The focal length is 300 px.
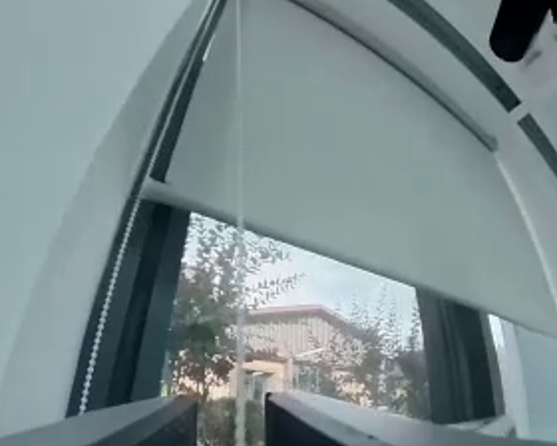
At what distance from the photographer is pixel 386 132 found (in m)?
0.827

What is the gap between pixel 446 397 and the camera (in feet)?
1.885

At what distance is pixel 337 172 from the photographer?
1.951ft

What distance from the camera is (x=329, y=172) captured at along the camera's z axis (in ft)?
1.903

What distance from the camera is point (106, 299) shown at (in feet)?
0.866

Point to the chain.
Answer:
(239, 206)

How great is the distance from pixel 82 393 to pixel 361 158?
65.8 centimetres

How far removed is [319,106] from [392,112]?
37.5 cm

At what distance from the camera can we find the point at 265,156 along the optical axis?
0.500 meters

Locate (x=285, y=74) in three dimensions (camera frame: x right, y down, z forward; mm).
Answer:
(24, -350, 686)

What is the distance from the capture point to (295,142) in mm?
567

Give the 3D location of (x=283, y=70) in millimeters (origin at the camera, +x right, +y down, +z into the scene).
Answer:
(20, -364, 692)

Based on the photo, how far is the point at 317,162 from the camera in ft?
1.884
